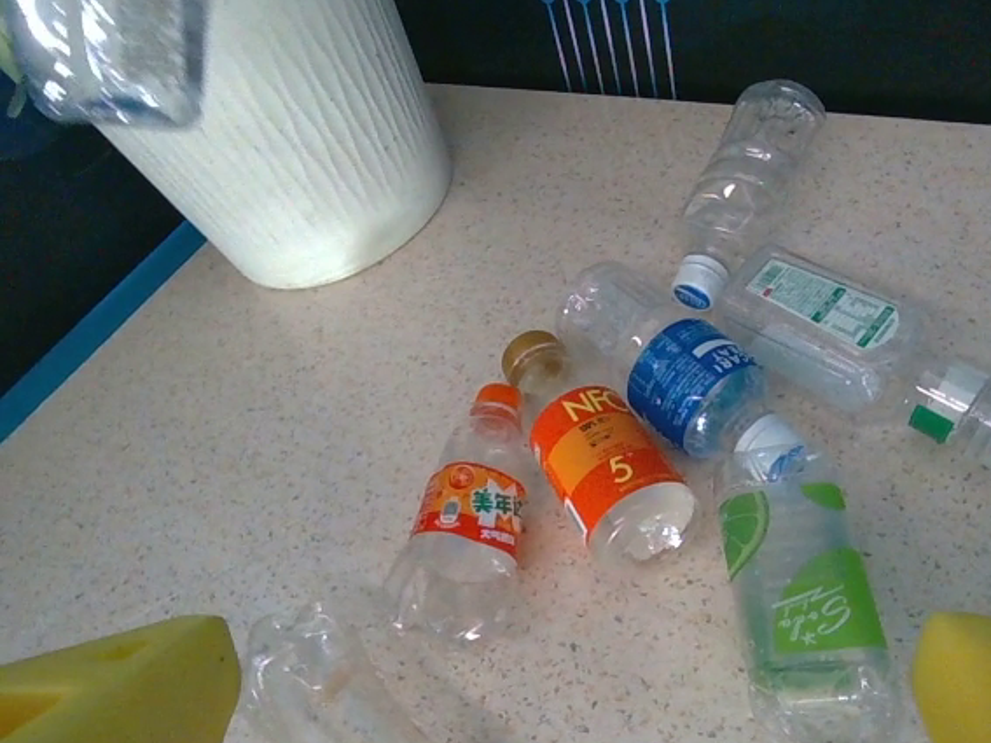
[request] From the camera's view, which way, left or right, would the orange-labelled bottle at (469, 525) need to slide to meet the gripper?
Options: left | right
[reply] right
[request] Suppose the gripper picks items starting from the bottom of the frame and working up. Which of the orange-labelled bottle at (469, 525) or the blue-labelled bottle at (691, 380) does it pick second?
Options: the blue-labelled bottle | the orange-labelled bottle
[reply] the blue-labelled bottle
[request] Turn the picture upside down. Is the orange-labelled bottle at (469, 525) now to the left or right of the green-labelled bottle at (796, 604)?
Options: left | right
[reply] right
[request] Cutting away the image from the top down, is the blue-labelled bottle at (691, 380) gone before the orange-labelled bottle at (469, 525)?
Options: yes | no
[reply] yes
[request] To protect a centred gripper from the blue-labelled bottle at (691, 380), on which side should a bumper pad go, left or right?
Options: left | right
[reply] right
